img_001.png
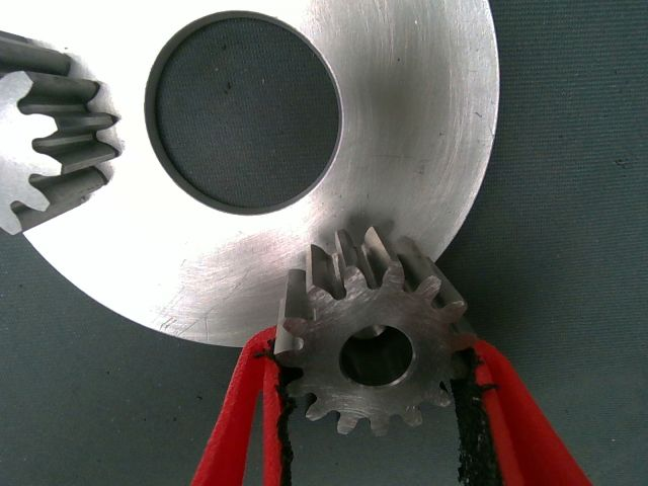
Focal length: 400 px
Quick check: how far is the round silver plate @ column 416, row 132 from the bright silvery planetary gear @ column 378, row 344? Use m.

0.061

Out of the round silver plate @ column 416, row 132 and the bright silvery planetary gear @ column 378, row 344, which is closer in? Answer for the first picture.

bright silvery planetary gear

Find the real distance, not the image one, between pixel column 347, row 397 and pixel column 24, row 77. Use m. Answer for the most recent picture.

0.092

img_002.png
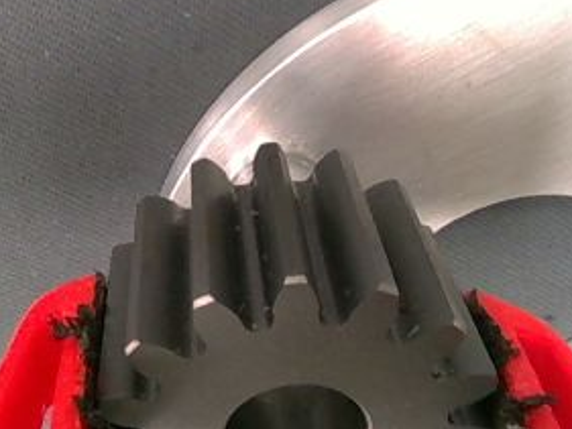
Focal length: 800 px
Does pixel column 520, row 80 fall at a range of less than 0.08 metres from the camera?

No.

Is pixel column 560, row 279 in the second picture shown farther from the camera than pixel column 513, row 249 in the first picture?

Yes.

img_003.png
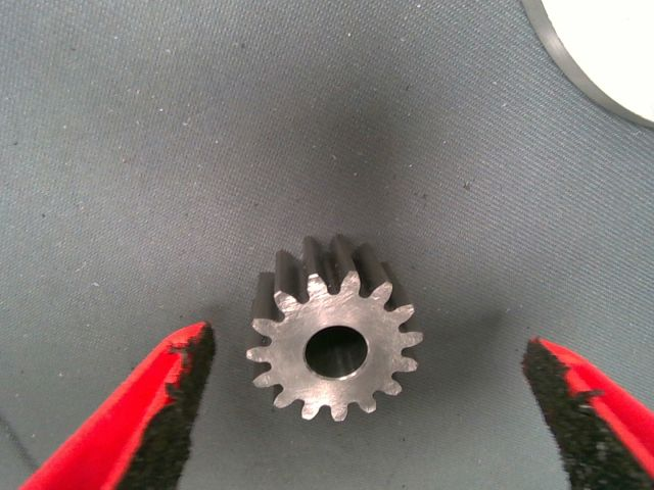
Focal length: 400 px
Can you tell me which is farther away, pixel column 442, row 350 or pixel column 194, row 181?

pixel column 442, row 350

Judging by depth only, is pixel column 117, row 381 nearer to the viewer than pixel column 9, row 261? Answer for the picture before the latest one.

Yes.

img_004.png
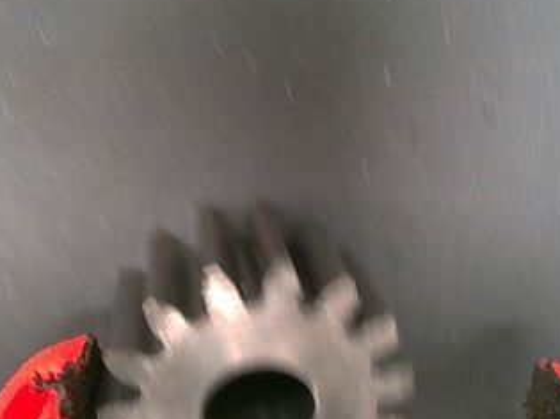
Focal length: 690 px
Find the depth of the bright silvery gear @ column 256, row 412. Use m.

0.093

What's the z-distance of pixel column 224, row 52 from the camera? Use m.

0.098

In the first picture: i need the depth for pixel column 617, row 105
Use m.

0.120

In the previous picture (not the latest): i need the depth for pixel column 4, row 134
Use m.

0.090

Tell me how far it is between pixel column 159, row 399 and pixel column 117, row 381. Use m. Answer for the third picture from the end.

0.005

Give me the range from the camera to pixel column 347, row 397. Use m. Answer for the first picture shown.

0.084

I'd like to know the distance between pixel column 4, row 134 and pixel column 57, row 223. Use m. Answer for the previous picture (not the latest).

0.022

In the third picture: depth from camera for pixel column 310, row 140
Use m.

0.099

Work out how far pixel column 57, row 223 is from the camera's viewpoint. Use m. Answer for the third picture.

0.098

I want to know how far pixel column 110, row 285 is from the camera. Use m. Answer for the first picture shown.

0.118

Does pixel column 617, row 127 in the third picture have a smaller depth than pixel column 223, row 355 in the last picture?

No.

